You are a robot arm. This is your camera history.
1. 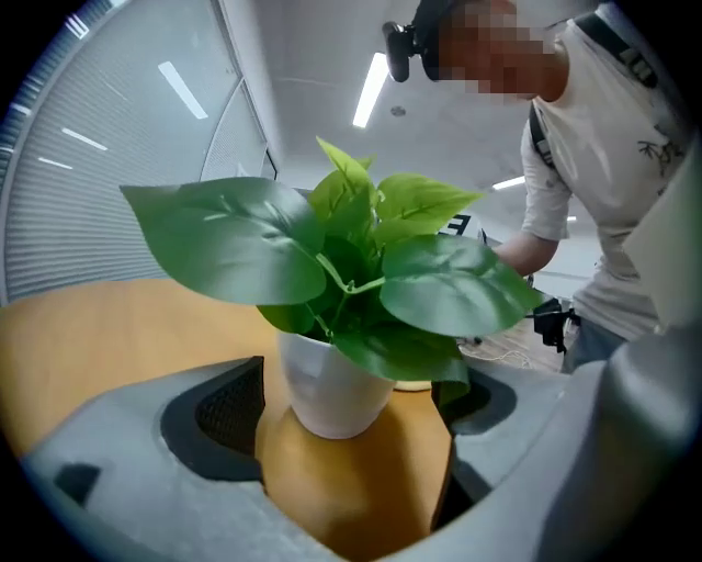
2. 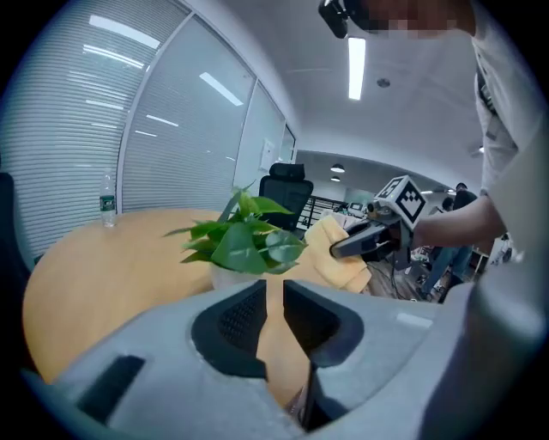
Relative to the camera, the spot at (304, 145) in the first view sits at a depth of 2.82 meters.
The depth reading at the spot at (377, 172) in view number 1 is 3.18 meters.
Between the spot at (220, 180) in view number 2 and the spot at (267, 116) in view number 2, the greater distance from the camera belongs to the spot at (267, 116) in view number 2.
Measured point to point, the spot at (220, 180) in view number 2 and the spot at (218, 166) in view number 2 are 0.15 meters apart.
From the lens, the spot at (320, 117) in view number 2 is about 2.84 meters away.
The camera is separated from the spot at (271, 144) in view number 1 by 1.97 meters.
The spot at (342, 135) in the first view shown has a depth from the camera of 2.76 meters.
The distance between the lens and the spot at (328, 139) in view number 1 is 2.80 meters.
